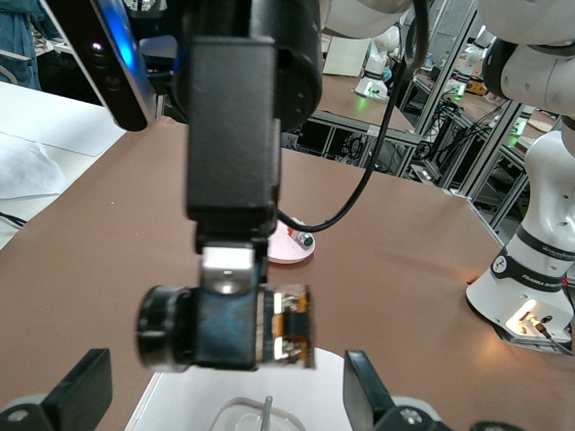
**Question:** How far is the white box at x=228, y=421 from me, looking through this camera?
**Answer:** 38 cm.

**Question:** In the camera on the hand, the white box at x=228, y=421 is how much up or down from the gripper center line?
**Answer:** Roughly 15 cm down.

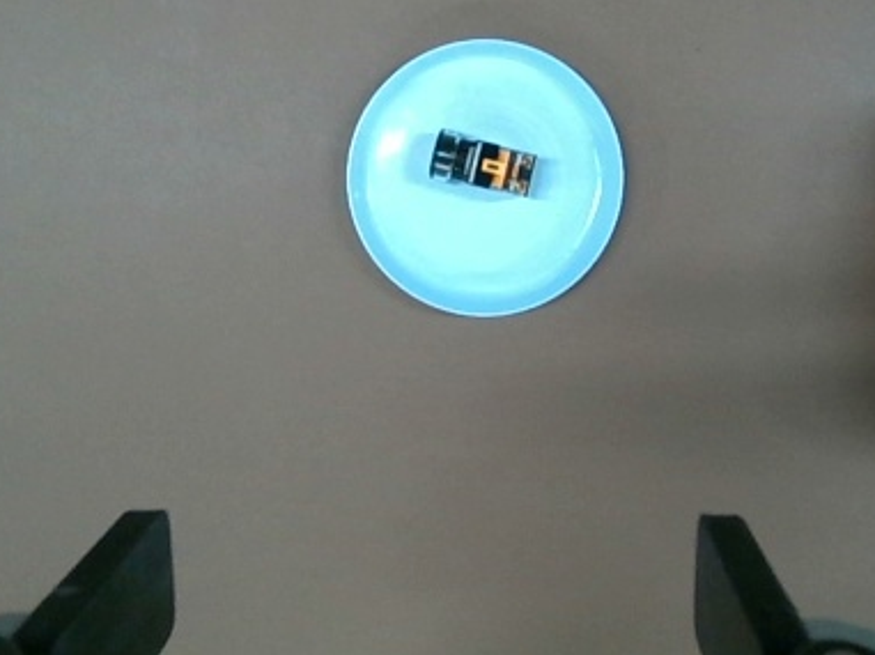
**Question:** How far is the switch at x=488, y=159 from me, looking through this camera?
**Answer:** 58 cm.

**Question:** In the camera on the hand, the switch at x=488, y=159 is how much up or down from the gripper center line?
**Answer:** Roughly 7 cm up.

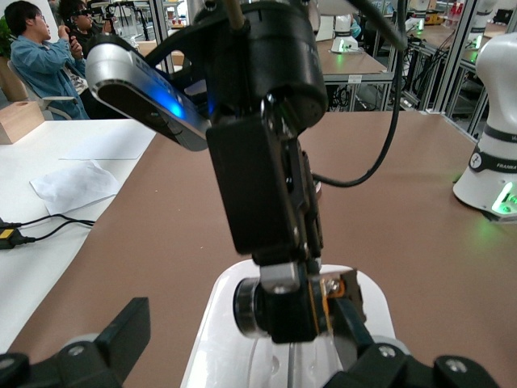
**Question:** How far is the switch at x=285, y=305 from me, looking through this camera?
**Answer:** 21 cm.

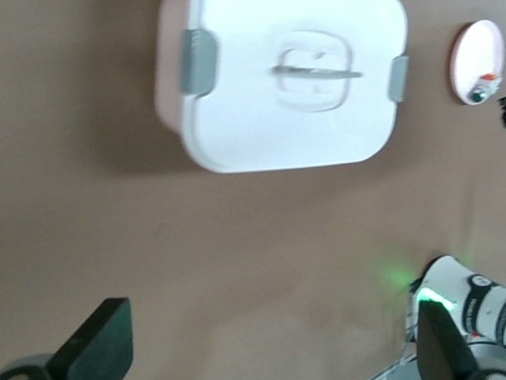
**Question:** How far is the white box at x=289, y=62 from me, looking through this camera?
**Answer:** 56 cm.

